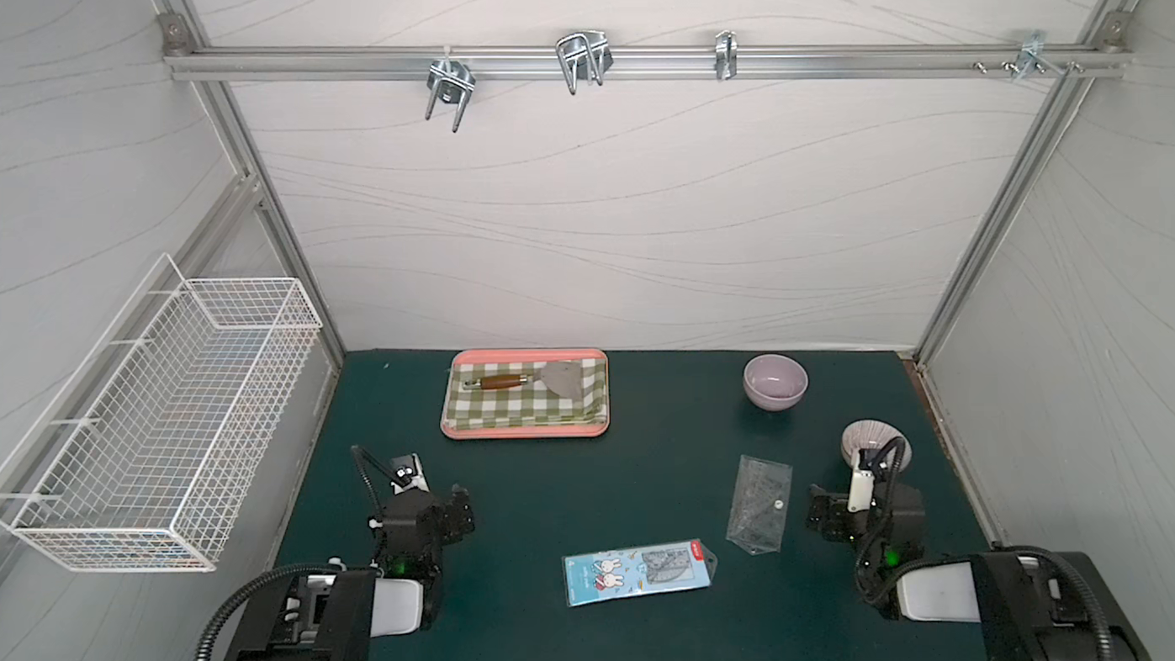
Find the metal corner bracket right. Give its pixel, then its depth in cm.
(1033, 46), 77.8 cm
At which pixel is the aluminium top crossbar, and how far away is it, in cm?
(180, 61), 78.1 cm
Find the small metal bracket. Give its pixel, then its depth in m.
(726, 63), 0.794 m
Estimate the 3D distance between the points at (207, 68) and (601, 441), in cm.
77.6
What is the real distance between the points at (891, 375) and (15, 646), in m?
1.332
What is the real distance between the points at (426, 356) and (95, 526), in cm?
66.3
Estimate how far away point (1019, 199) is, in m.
0.982
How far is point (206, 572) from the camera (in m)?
0.597
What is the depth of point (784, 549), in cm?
96.9
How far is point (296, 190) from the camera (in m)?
0.984
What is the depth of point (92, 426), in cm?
62.7
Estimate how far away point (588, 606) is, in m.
0.905
